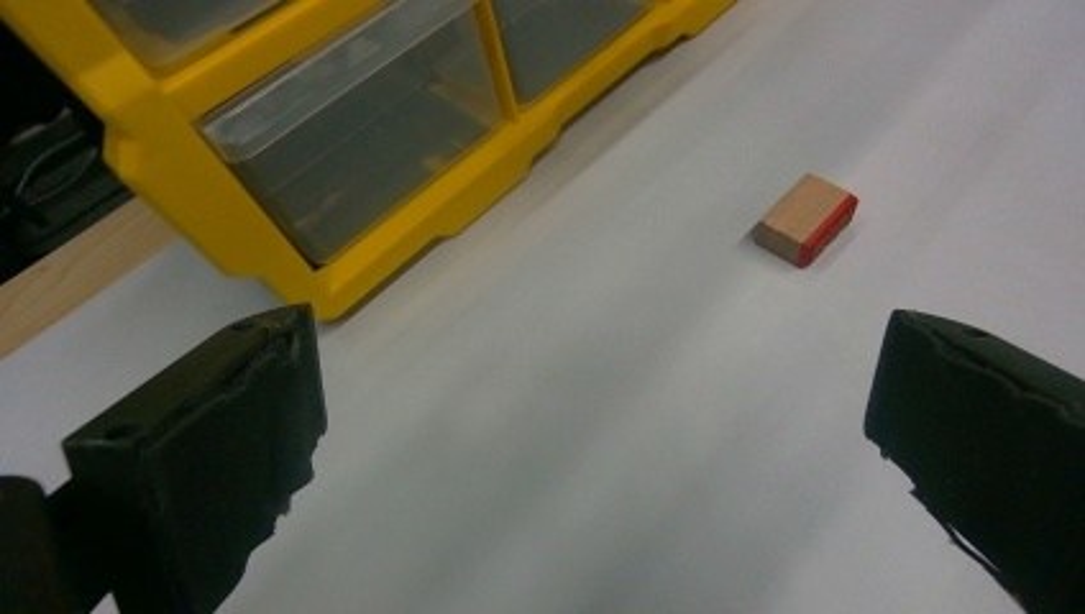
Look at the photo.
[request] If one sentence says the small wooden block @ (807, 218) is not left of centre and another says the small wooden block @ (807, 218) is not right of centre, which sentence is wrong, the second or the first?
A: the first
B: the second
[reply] B: the second
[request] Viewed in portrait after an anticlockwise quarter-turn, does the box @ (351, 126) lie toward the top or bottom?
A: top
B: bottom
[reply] B: bottom
